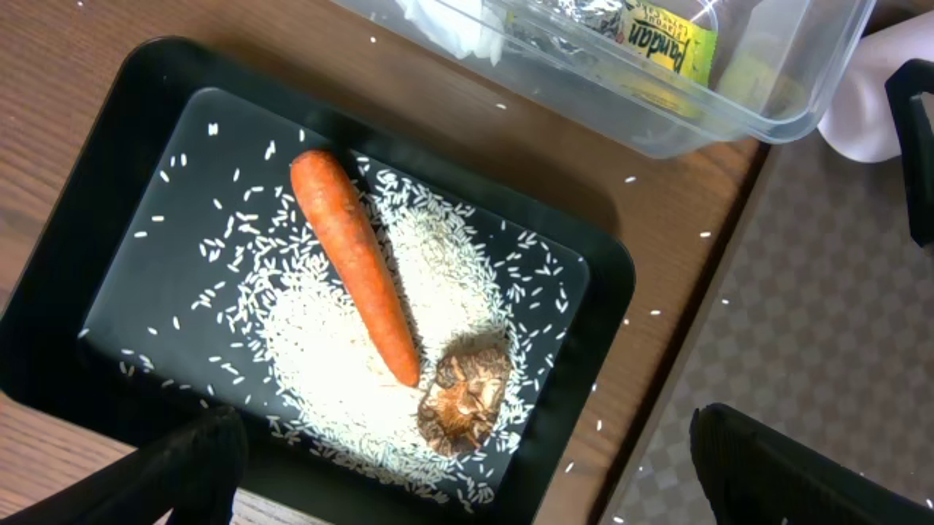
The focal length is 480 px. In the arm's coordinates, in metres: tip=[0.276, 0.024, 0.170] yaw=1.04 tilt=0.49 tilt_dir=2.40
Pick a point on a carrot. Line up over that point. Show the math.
Carrot: pixel (323, 187)
Spot straight below the gripper: (432, 328)
Offset right in the image ≈ -0.057 m
Offset up in the image ≈ 0.073 m
Image right, in the arm's axes = (cos(yaw), sin(yaw)) = (cos(1.04), sin(1.04)) = (0.506, 0.862)
Image up, in the arm's axes = (-sin(yaw), cos(yaw)) = (-0.862, 0.506)
Move = offset right * image right + offset up * image up = -0.057 * (0.506, 0.862) + 0.073 * (-0.862, 0.506) = (-0.092, -0.012) m
Goal = tip + move = (0.276, 0.024) + (-0.092, -0.012) = (0.184, 0.012) m
Length of the move = sqrt((-0.092)^2 + (-0.012)^2) = 0.093 m
Lined up already (within 0.02 m)? 0.093 >= 0.02, so no
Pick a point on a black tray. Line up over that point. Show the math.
Black tray: pixel (60, 376)
Spot straight below the gripper: (432, 328)
Offset right in the image ≈ -0.191 m
Offset up in the image ≈ -0.025 m
Image right, in the arm's axes = (cos(yaw), sin(yaw)) = (cos(1.04), sin(1.04)) = (0.506, 0.862)
Image up, in the arm's axes = (-sin(yaw), cos(yaw)) = (-0.862, 0.506)
Move = offset right * image right + offset up * image up = -0.191 * (0.506, 0.862) + (-0.025) * (-0.862, 0.506) = (-0.075, -0.177) m
Goal = tip + move = (0.276, 0.024) + (-0.075, -0.177) = (0.201, -0.153) m
Length of the move = sqrt((-0.075)^2 + (-0.177)^2) = 0.192 m
Lined up already (within 0.02 m)? 0.192 >= 0.02, so no
